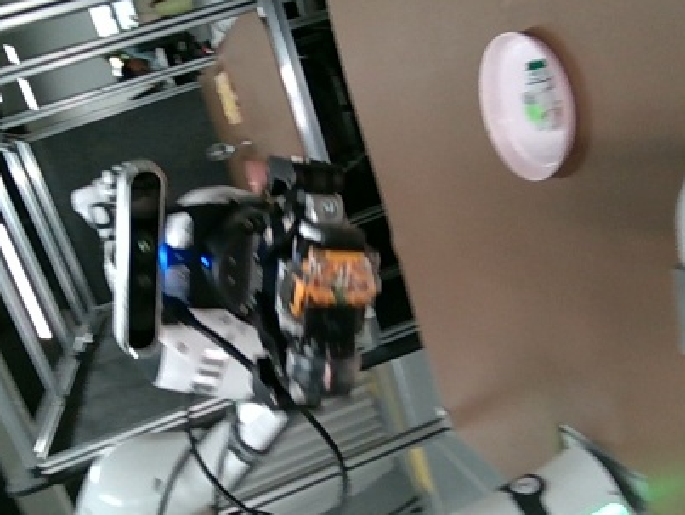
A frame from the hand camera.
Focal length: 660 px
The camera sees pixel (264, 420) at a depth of 0.578 m.
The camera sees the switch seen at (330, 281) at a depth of 0.352 m.
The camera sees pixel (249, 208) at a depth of 0.388 m.
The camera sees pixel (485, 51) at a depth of 0.900 m.
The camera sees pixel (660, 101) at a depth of 0.637 m.
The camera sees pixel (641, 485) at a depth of 0.880 m.
